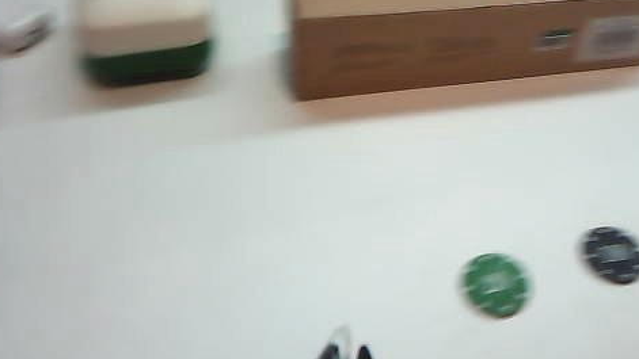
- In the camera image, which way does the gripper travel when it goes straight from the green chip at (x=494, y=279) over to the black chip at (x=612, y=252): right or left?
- right
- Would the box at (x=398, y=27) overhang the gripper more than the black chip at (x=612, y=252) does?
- yes
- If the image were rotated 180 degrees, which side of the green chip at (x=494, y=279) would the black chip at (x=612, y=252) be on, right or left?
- left
